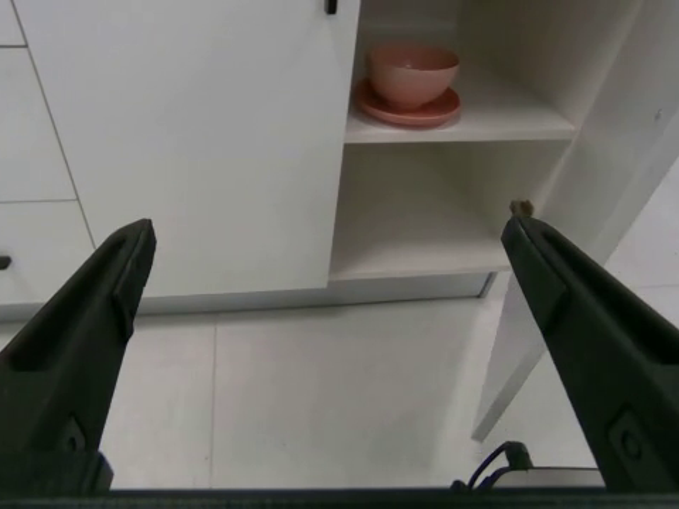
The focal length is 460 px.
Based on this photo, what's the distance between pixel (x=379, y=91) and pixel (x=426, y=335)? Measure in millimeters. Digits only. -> 464
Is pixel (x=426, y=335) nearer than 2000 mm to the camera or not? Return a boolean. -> true
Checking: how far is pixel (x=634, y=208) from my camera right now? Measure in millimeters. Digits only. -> 664
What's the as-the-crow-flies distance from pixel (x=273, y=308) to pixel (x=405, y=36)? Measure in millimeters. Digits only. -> 667
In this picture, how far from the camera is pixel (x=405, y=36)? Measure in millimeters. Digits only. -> 1049
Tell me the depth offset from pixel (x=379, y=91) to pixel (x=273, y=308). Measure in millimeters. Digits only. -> 199
